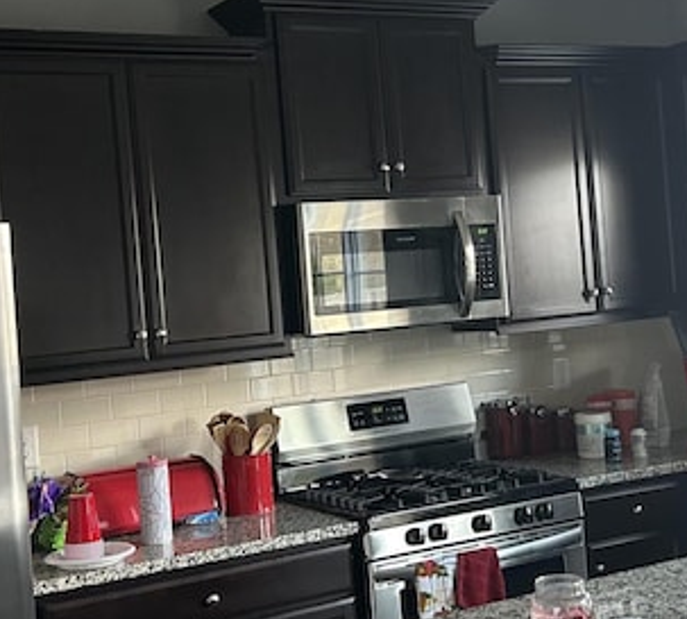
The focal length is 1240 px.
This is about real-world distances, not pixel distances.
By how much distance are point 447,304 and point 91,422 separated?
1.23 meters

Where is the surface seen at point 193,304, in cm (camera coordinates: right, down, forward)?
(-44, -1, 363)

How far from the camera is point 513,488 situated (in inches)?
153

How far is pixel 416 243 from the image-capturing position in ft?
13.5

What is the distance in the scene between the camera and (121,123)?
11.5ft

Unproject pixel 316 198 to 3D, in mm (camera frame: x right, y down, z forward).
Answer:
(-86, -347, 3860)

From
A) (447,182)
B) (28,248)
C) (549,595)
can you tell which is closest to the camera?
(549,595)

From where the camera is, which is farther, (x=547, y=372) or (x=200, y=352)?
(x=547, y=372)

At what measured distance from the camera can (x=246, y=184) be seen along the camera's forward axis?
3.73 meters

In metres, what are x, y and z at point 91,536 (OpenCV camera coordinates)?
(-0.70, 0.63, 3.42)

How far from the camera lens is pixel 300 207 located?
3.81 metres

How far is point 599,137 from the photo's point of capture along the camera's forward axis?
4.56 m

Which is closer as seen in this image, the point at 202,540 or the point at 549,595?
the point at 549,595

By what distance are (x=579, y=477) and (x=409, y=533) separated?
0.73 metres

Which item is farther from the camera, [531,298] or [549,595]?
[531,298]

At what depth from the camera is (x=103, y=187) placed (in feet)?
11.4

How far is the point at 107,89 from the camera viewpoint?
3490mm

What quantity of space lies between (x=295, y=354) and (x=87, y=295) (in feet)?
3.05

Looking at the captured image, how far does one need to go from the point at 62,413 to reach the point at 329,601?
97 cm

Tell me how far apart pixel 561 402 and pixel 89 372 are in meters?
2.06

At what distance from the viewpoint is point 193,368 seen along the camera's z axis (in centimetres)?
373

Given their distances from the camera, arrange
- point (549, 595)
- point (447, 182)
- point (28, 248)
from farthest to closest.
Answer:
point (447, 182)
point (28, 248)
point (549, 595)

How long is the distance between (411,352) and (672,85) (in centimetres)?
139
